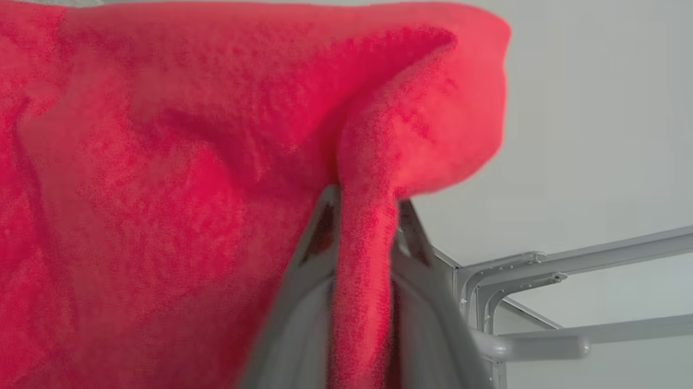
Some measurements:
The surface at 591,189 — depth? (in centimetres) Reply in plain English.
Its depth is about 64.8 centimeters.
what is distance of the surface at 630,187 to the camera
(in centimetres) Reply in plain English.
Its depth is about 61.7 centimeters.
The surface at 588,109 or the surface at 475,212, farther from camera? Reply in plain English.
The surface at 475,212 is further.
Distance, the surface at 475,212 to the surface at 587,109? (in centimetres) Reply in plain English.
Close to 29.3 centimeters.
Can you estimate how far the surface at 591,189 is from the surface at 547,75? (in centimetres) Reply in plain English.
I get 23.1 centimeters.
what is distance between the surface at 535,74 and the surface at 588,109
(in centimetres) Reply in plain English.
Looks like 9.5 centimeters.
Estimate the camera's range to the surface at 535,74. (in centimetres) Reply in plain English.
I'd estimate 50.9 centimeters.
From this vantage point, how far off is the surface at 547,75? (in centimetres) Reply in plain English.
The depth is 50.7 centimeters.
